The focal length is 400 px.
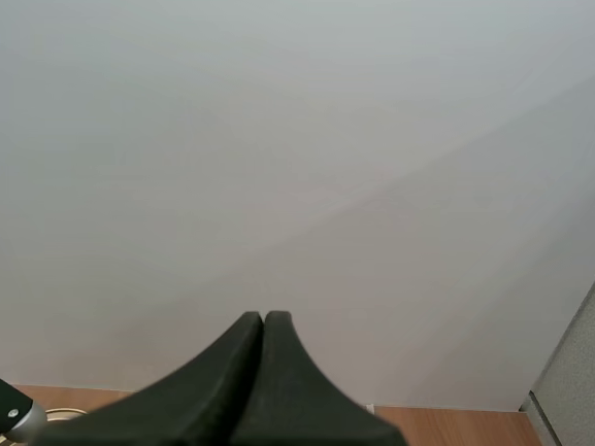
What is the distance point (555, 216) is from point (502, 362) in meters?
0.263

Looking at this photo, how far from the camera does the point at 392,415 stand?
64.4cm

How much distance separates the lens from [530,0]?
0.340m

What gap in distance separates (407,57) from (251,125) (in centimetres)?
16.6

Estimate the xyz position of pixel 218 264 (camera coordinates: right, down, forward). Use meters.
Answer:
(-0.100, 0.052, 0.511)

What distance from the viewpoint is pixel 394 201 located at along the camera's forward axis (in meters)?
0.454

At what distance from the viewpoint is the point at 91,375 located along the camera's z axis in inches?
25.04

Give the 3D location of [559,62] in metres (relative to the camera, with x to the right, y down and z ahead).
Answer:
(0.250, -0.154, 0.368)

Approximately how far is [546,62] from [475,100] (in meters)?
0.070

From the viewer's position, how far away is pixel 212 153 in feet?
1.406

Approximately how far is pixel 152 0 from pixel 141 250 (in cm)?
28.4

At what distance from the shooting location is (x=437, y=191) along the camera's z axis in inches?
17.57

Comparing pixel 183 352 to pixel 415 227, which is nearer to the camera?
pixel 415 227

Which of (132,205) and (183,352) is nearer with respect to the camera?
(132,205)

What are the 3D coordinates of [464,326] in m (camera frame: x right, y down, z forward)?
(0.238, 0.147, 0.561)

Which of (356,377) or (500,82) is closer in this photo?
(500,82)

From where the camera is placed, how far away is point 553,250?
0.489 metres

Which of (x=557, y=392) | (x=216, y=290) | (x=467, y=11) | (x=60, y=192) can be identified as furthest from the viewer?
(x=557, y=392)

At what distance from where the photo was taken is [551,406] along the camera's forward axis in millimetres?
600

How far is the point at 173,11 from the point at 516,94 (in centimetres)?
33.3

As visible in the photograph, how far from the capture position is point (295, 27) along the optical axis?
1.171 ft

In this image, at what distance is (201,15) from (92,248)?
31.2cm

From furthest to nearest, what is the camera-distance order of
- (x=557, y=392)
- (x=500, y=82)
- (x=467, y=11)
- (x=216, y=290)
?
(x=557, y=392) → (x=216, y=290) → (x=500, y=82) → (x=467, y=11)
